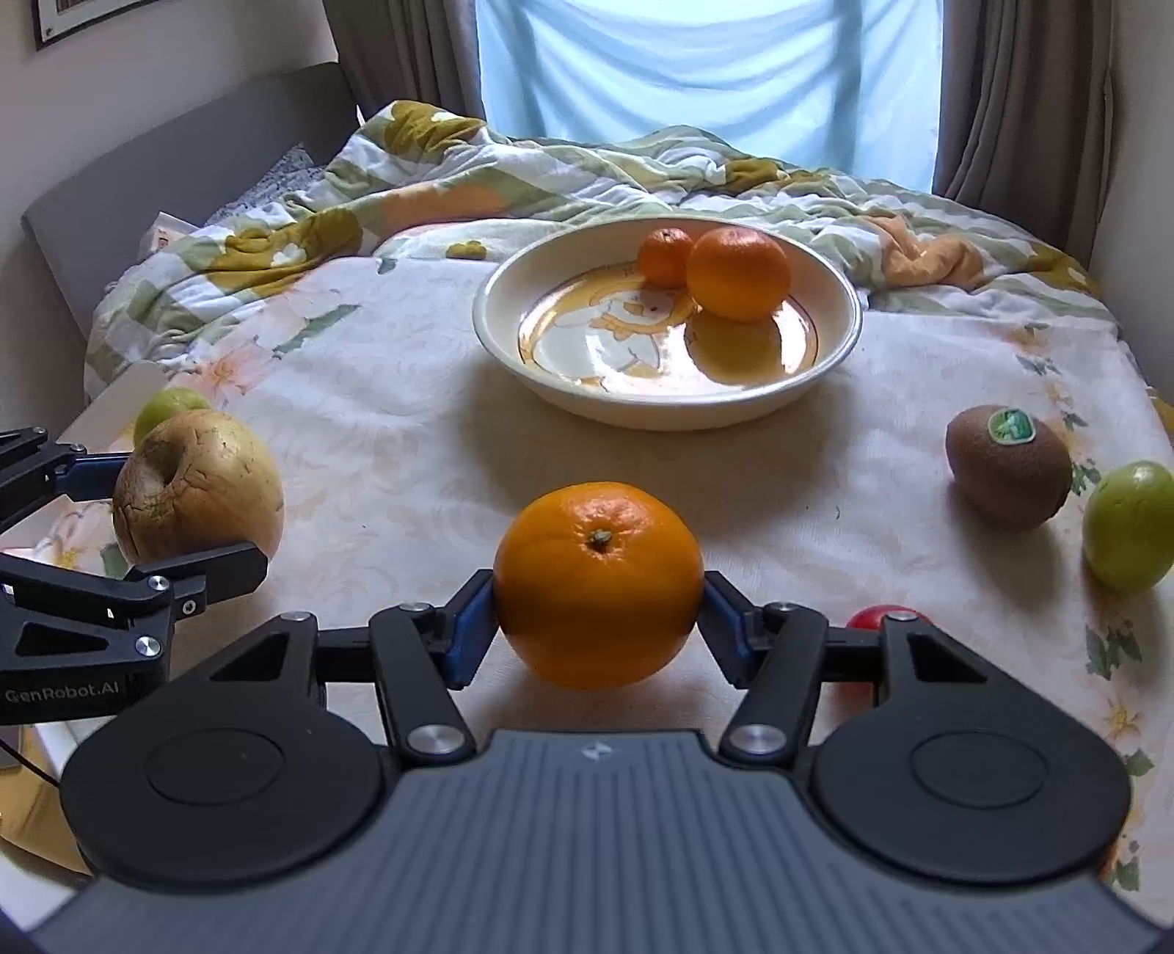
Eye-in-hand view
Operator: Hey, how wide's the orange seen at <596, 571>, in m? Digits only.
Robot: 0.047
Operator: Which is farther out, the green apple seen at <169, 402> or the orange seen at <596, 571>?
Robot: green apple
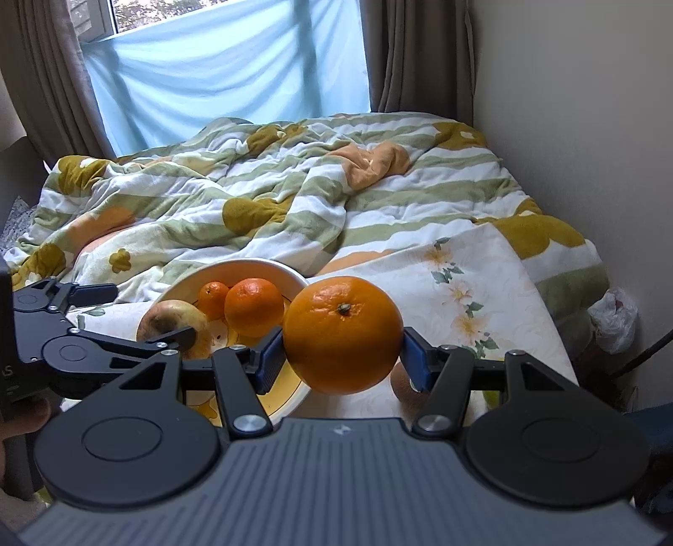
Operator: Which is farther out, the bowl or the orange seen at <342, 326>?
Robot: bowl
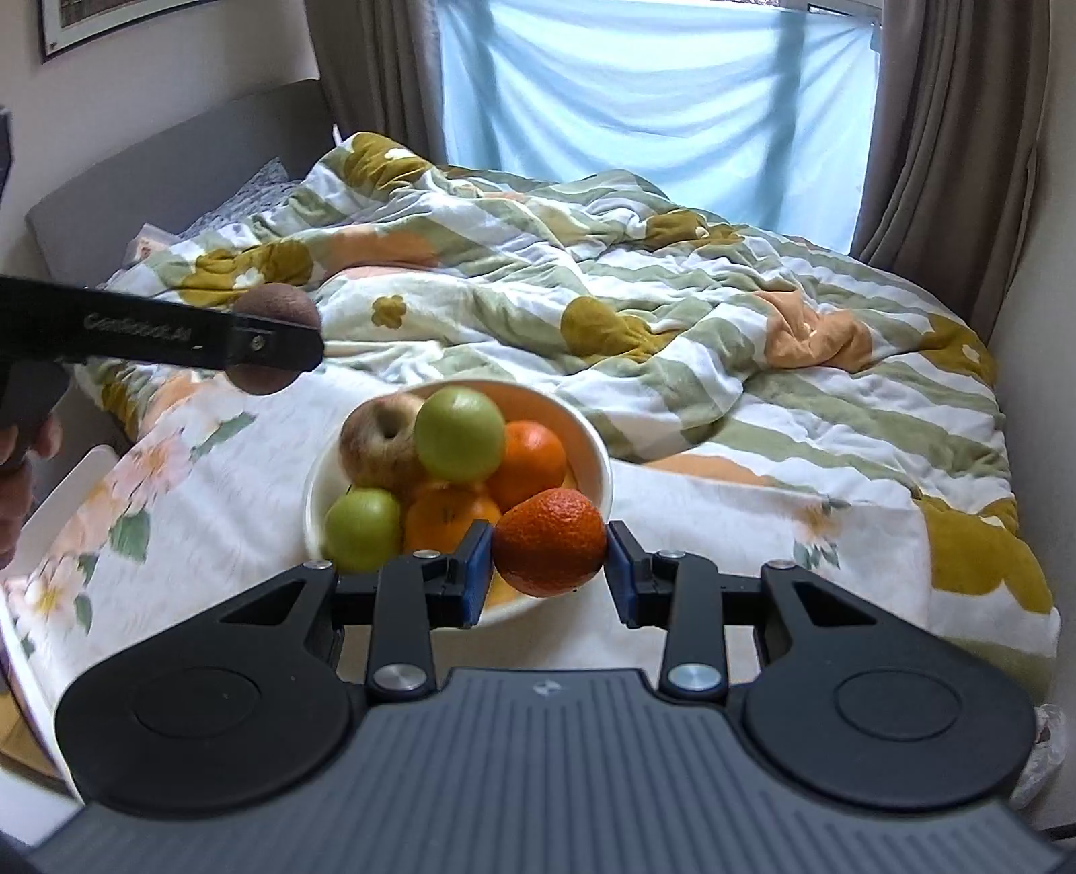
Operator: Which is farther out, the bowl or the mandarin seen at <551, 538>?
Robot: bowl
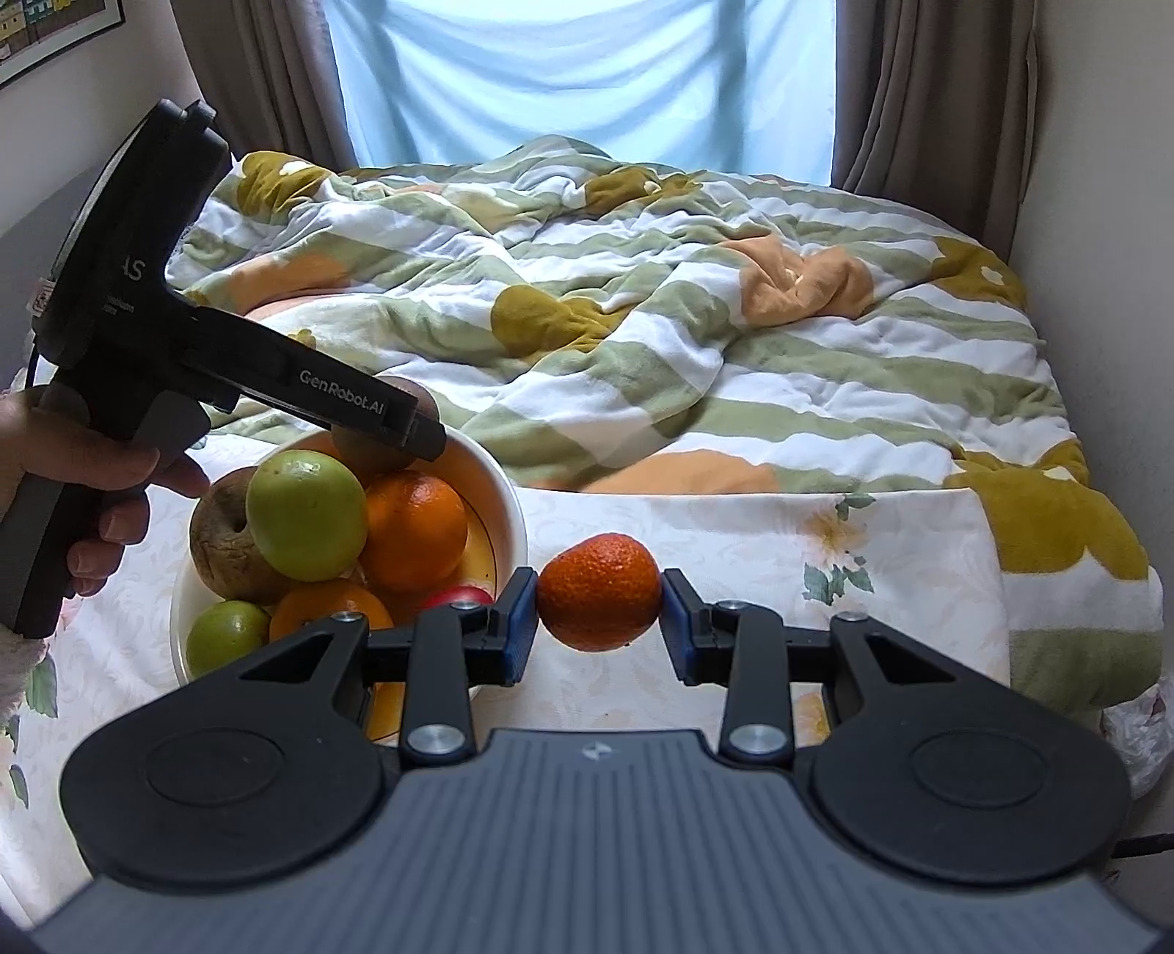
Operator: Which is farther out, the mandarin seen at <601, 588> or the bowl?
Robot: bowl
